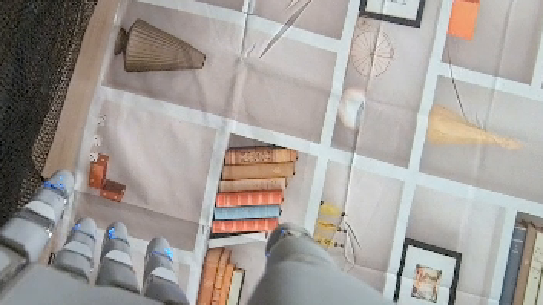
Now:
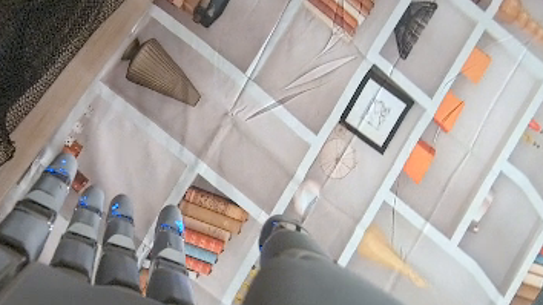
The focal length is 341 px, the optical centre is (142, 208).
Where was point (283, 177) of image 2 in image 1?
[319, 97]
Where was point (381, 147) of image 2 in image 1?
[415, 21]
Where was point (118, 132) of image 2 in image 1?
[137, 126]
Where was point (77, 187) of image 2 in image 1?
[114, 196]
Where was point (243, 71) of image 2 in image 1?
[238, 9]
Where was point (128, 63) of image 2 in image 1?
[122, 56]
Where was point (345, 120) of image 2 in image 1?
[366, 9]
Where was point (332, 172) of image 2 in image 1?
[370, 70]
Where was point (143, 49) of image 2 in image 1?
[132, 35]
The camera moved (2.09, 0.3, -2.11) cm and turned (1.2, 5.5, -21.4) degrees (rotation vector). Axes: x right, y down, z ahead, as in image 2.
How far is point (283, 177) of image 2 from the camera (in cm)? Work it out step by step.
In image 1: (319, 97)
Lens distortion: small, but non-square pixels can throw off triangulation
Estimated depth: about 55.7 cm
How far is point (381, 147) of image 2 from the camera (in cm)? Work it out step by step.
In image 1: (415, 21)
Lens distortion: small, but non-square pixels can throw off triangulation
Estimated depth: about 57.8 cm
